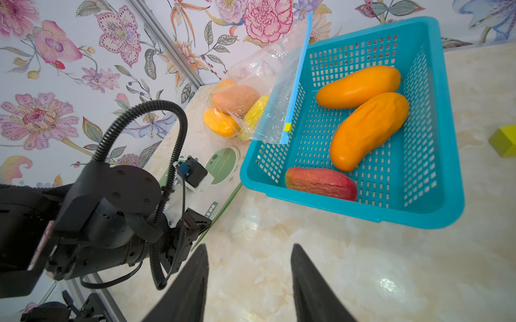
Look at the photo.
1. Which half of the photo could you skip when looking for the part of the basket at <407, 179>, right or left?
left
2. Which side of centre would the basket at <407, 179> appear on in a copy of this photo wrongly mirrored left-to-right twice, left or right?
right
